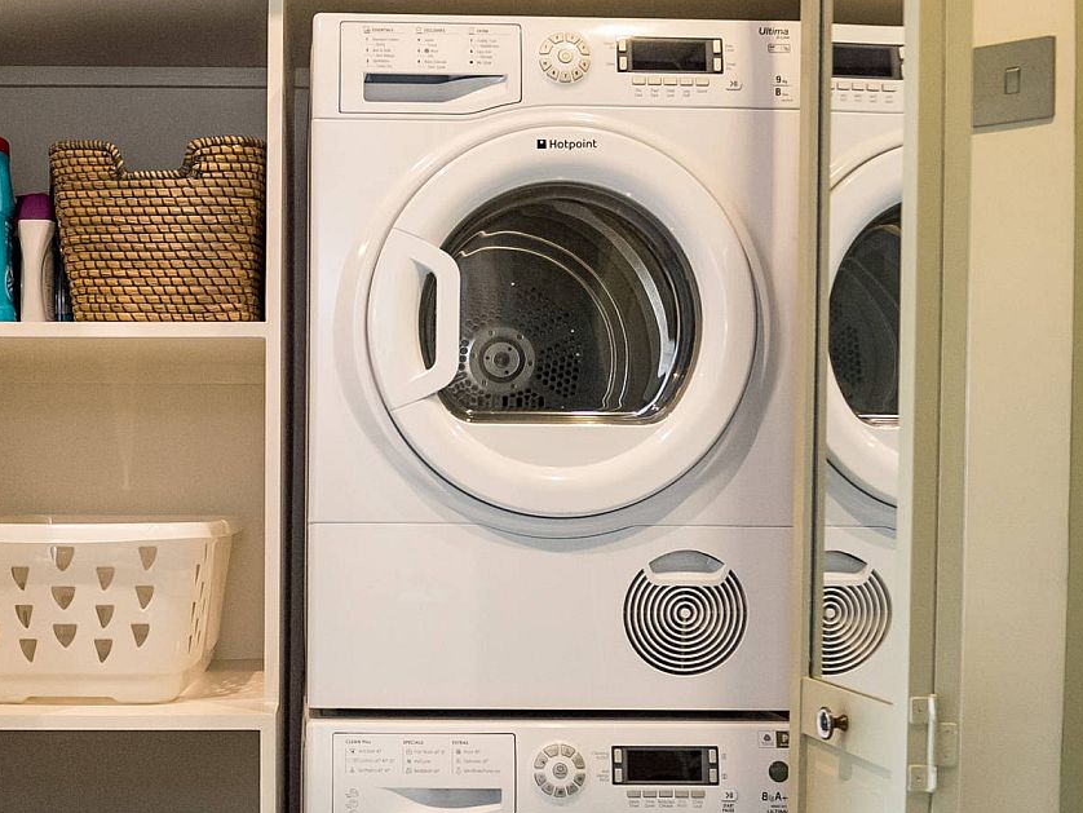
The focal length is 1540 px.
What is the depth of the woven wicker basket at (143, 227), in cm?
213.5
